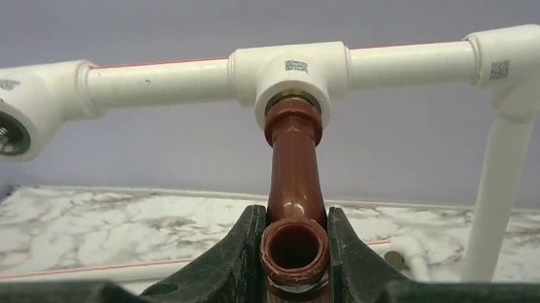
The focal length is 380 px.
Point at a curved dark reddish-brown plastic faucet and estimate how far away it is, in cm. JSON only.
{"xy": [294, 242], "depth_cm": 11.7}
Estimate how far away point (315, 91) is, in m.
0.18
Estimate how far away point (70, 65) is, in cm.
20.3
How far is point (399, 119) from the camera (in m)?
0.61
